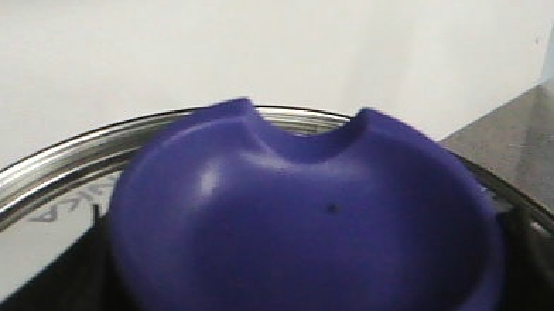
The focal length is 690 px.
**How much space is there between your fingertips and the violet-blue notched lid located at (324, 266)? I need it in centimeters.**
approximately 0.6 centimetres

